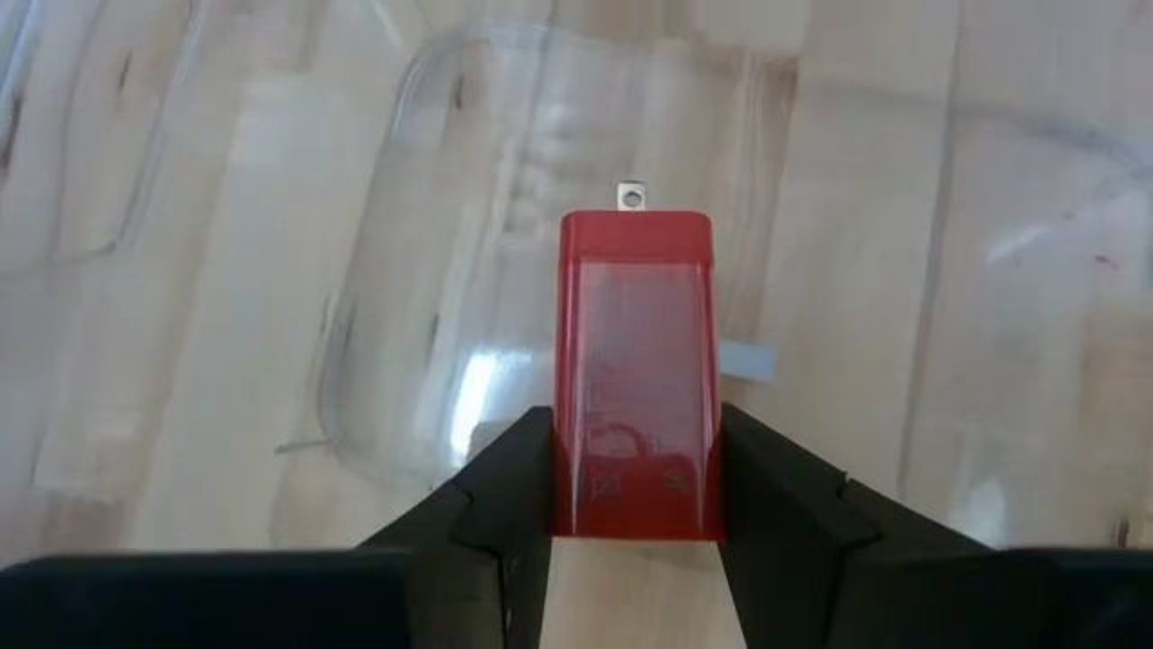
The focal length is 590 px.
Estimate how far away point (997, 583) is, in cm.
4.0
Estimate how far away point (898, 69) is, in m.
0.18
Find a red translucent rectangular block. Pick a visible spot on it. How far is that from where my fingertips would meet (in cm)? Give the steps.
Where the fingertips would meet: pixel (634, 433), depth ≈ 11.0 cm
Red translucent rectangular block: pixel (638, 408), depth ≈ 9.7 cm
Forward = object depth − fingertip depth = 9.7 − 11.0 = -1.3 cm
Right of the fingertips ≈ 0.0 cm
Down from the fingertips ≈ -0.6 cm
Straight-line distance = √(forward² + right² + down²) = √((-1.3)² + 0.0² + (-0.6)²) = 1.4 cm
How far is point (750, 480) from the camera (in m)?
0.08
